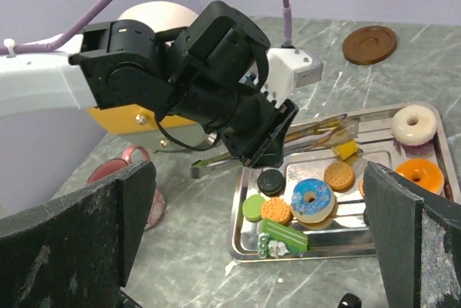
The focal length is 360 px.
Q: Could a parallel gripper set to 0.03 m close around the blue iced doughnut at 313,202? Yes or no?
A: no
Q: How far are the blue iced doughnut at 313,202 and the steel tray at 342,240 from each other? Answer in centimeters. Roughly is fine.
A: about 7 cm
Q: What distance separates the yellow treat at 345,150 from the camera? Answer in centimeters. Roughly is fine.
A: about 60 cm
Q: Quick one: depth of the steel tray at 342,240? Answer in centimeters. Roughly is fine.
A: about 52 cm
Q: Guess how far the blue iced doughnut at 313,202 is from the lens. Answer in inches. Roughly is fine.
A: about 21 in
